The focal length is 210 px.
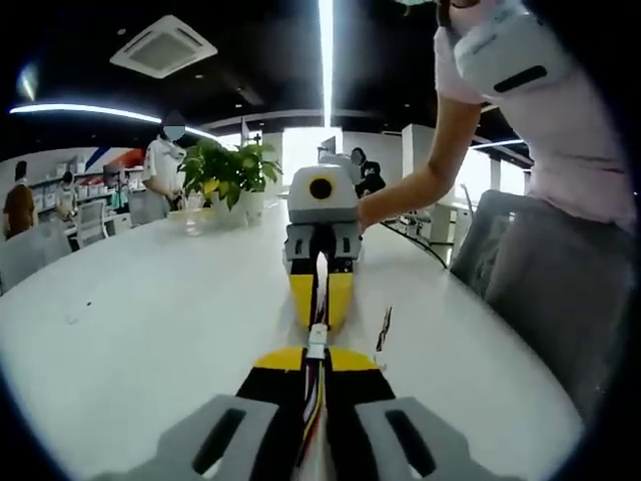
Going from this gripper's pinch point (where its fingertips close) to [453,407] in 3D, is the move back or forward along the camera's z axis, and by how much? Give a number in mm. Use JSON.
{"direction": "back", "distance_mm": 31}

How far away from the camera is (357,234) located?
24.0 centimetres

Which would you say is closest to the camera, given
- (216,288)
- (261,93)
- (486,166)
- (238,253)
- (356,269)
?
(216,288)

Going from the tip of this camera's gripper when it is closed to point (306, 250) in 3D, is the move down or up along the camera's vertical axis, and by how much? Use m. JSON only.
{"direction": "up", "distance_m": 0.050}

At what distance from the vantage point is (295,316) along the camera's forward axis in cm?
21.7

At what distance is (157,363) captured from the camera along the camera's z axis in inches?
4.85

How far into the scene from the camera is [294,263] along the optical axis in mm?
218

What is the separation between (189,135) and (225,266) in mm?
6009

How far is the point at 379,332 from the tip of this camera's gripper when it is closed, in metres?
0.094

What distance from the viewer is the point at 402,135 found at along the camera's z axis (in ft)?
15.286

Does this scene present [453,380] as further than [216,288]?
No

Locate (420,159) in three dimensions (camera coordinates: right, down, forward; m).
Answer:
(2.370, -2.090, 4.168)

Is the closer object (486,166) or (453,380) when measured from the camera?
(453,380)

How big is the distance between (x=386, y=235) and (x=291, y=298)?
401 millimetres

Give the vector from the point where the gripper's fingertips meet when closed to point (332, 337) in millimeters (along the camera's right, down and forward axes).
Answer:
(15, 31, 61)

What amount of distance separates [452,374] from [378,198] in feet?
0.996

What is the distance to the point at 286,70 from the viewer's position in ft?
8.589

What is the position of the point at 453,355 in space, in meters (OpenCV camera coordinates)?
(0.122, 0.095, 0.144)

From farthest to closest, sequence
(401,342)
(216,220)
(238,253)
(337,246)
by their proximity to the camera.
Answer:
(216,220)
(238,253)
(337,246)
(401,342)

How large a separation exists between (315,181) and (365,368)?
17.9 cm

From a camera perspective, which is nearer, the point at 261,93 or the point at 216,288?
the point at 216,288

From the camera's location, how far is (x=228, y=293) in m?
0.257

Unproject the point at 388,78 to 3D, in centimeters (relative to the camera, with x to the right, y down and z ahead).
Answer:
(123.4, -302.1, 264.9)

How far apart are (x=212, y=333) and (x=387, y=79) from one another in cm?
421.1

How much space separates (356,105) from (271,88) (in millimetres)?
1867

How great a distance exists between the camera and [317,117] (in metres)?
4.572

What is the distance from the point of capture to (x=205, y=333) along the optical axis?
0.176m
